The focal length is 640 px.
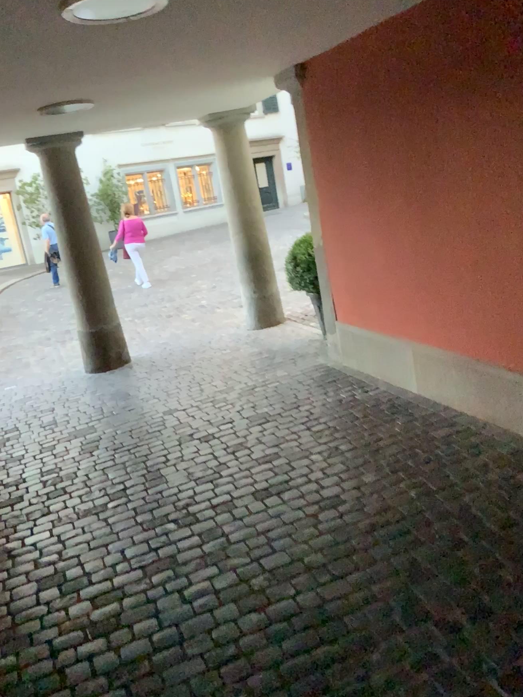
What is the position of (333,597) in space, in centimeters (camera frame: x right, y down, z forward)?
(25, 85, 220)

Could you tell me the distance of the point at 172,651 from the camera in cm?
208

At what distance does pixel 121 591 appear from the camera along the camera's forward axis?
2.45 metres

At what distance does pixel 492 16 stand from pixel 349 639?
2484 millimetres

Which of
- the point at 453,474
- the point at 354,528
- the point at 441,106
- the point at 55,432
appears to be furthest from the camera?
the point at 55,432

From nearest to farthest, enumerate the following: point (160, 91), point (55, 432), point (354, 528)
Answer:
point (354, 528), point (160, 91), point (55, 432)

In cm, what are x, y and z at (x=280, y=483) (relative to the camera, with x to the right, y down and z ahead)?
(9, 65, 310)

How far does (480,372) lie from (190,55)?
2.21m

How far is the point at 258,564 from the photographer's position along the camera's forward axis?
2461mm

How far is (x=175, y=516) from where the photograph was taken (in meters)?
2.96

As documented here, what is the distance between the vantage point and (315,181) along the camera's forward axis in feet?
14.9

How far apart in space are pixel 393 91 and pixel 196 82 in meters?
1.31

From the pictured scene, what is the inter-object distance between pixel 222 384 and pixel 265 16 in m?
2.81

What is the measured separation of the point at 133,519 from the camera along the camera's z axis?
3.00 m

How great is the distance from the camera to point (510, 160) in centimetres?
278

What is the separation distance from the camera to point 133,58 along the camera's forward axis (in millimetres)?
3047

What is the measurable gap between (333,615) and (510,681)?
0.57 metres

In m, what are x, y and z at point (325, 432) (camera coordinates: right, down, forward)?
(0.36, 0.48, 3.63)

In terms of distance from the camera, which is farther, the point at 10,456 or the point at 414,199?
the point at 10,456

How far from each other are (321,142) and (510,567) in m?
3.06

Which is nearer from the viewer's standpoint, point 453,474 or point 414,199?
point 453,474

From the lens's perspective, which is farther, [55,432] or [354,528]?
[55,432]

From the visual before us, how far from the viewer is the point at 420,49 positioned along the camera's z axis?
3.12 metres
